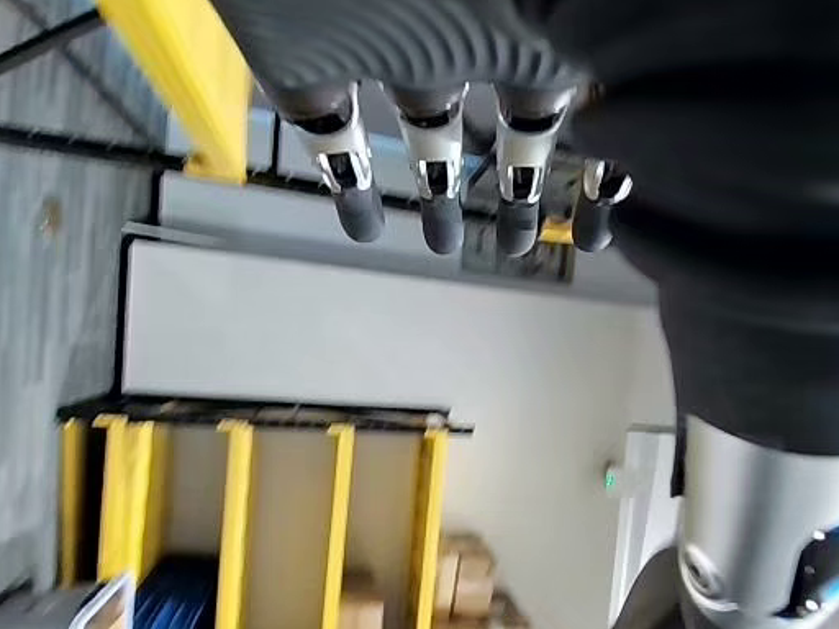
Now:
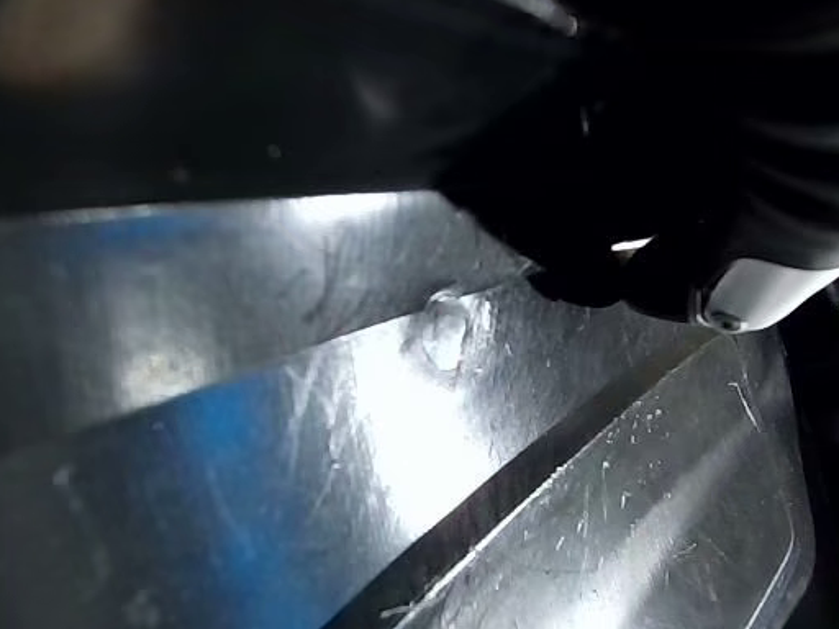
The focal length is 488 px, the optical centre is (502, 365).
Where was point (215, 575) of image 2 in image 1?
out of view
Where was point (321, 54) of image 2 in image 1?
moved
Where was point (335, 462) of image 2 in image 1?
out of view
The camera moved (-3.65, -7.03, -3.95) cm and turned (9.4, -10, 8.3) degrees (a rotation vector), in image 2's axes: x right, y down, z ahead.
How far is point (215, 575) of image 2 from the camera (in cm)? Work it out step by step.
Match in image 1: out of view, so can't triangulate
Depth by eye: about 6.0 cm
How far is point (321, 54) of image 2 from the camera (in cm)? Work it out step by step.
Match in image 1: it moved, so can't triangulate
Depth by eye: about 5.9 cm
